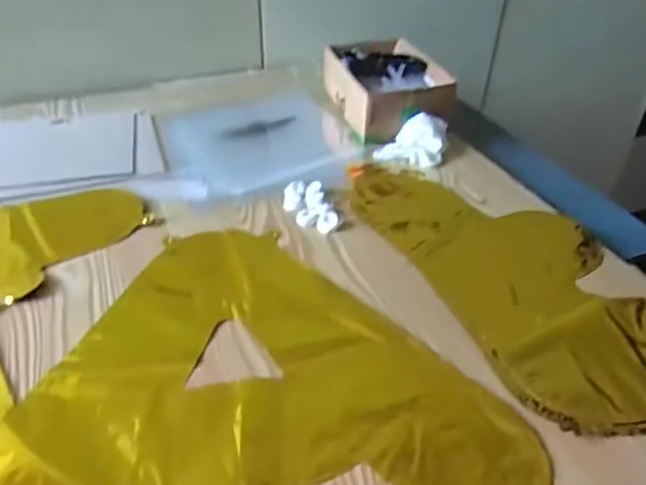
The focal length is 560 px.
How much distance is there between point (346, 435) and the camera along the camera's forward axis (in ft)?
1.30

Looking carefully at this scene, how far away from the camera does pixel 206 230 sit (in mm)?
585

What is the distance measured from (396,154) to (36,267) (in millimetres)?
434

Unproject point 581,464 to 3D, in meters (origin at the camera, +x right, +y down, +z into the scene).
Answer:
(0.172, 0.148, 0.376)

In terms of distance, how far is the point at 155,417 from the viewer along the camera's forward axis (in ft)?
1.31

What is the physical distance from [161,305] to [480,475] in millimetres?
294

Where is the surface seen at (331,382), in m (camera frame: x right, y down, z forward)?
(0.006, 0.108, 0.428)

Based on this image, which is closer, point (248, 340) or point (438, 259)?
point (248, 340)

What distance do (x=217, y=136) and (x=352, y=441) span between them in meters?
0.47

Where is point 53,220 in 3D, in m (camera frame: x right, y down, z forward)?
(-0.292, -0.024, 0.592)

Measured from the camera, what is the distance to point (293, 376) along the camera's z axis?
17.04 inches

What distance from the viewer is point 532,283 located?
52.4 centimetres

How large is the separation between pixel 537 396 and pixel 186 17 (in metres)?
0.79

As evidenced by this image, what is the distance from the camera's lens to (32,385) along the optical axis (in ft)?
1.39

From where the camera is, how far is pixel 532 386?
1.418 ft

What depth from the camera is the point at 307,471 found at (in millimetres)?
373

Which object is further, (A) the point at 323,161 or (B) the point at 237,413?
(A) the point at 323,161

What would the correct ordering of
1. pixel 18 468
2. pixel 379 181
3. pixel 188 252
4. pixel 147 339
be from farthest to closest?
pixel 379 181
pixel 188 252
pixel 147 339
pixel 18 468

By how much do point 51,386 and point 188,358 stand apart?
10.5 centimetres

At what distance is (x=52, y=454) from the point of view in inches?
14.69

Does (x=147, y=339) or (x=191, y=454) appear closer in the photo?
(x=191, y=454)

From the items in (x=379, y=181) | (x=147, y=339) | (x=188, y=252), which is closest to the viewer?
(x=147, y=339)

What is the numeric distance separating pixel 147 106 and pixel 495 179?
497 millimetres
